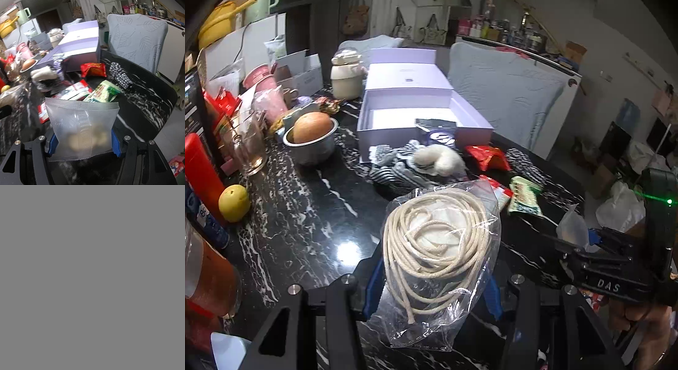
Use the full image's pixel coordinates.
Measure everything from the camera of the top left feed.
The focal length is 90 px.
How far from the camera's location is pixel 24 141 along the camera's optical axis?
0.131 meters

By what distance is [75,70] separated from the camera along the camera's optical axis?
0.903 feet

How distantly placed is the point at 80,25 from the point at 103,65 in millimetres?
493

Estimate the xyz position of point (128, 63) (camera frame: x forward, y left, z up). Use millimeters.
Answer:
(268, -123, 99)

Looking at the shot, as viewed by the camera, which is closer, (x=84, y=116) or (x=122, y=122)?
(x=84, y=116)

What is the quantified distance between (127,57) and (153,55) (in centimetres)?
17.5

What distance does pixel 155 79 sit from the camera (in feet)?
0.655

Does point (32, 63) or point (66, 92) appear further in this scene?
point (32, 63)

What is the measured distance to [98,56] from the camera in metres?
0.281

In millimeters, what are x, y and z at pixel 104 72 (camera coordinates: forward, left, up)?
(225, -32, 53)

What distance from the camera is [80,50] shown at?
407 mm

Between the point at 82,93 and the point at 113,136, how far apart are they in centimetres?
12.4

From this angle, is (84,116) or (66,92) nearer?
(84,116)

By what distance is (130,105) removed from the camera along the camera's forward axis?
0.532 feet

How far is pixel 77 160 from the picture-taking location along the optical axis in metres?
0.106

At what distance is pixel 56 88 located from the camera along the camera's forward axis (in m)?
0.210

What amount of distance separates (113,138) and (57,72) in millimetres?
195
